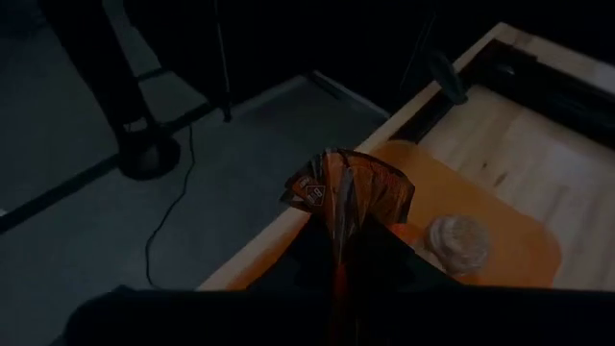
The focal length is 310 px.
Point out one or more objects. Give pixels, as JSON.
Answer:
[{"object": "orange packet", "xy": [338, 252]}]

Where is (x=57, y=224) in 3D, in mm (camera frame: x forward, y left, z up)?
(1210, 994, -190)

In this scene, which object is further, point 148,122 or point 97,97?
point 148,122

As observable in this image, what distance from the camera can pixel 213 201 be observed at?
51.64 inches

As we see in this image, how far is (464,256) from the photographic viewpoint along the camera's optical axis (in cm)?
18.8

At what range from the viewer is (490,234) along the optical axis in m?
0.204

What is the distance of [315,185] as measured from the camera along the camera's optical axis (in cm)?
9.6

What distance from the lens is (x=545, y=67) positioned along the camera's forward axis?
390 millimetres

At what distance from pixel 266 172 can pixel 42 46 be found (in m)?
1.703

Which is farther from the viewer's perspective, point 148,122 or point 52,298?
point 148,122

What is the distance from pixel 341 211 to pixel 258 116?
159.7cm

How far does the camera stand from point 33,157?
4.579ft

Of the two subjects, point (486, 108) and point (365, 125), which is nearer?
point (486, 108)

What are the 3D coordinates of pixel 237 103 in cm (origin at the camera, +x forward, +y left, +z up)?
(154.8, 35.8, 36.2)

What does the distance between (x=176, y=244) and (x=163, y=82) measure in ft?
3.302

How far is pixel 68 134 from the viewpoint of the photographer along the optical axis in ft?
4.887

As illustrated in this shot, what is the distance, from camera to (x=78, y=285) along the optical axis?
42.47 inches

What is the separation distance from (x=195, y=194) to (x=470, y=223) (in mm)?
1275
